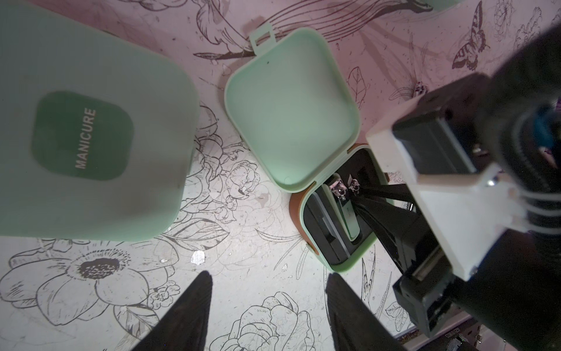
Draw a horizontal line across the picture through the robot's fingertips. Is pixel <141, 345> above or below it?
below
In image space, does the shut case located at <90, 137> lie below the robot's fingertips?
no
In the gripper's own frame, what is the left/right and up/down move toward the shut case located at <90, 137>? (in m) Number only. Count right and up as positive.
[-0.096, 0.056]
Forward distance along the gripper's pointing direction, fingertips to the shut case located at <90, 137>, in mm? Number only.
40
